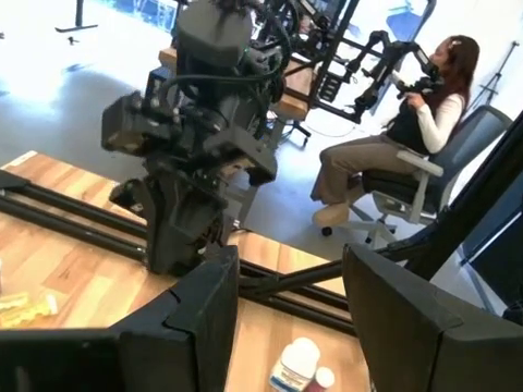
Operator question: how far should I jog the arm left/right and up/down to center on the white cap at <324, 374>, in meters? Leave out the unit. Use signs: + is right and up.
[+0.080, -0.340]

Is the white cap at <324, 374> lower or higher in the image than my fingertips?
lower

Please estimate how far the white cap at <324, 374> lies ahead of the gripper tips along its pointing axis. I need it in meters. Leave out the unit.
0.280

